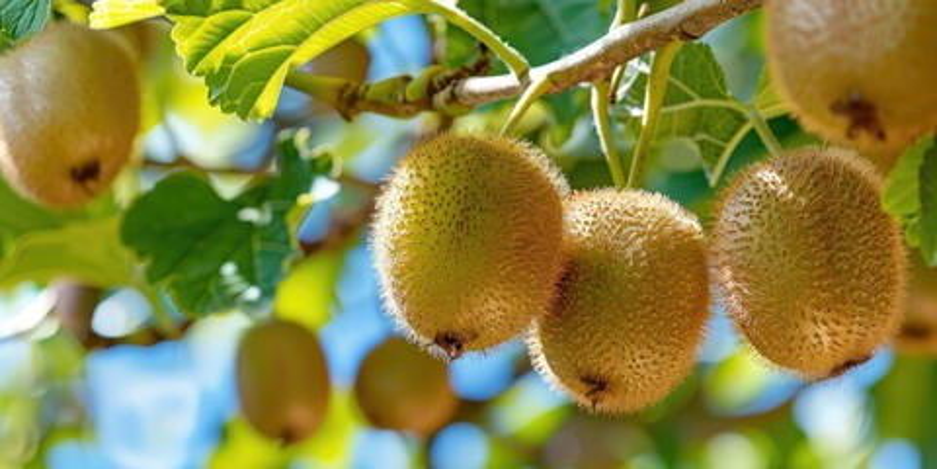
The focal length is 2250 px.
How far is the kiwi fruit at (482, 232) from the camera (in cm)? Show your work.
Edge pixels: (452, 132), (452, 360)
Physical span ~ 6.1 cm
Apparent span = 360 - 132 = 228 px
Depth = focal length * physical span / apparent span = 2250 * 6.1 / 228 = 60.2 cm
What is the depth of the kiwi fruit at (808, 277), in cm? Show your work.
Edge pixels: (811, 146), (811, 380)
Physical span ~ 6.0 cm
Apparent span = 380 - 146 = 234 px
Depth = focal length * physical span / apparent span = 2250 * 6.0 / 234 = 57.7 cm
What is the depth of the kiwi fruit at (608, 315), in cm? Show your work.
Edge pixels: (618, 189), (618, 414)
Physical span ~ 6.1 cm
Apparent span = 414 - 189 = 225 px
Depth = focal length * physical span / apparent span = 2250 * 6.1 / 225 = 61.0 cm
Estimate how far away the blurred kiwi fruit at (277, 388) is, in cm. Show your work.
Edge pixels: (283, 319), (284, 443)
Physical span ~ 5.0 cm
Apparent span = sqrt((284 - 283)**2 + (443 - 319)**2) = 124 px
Depth = focal length * physical span / apparent span = 2250 * 5.0 / 124 = 90.7 cm
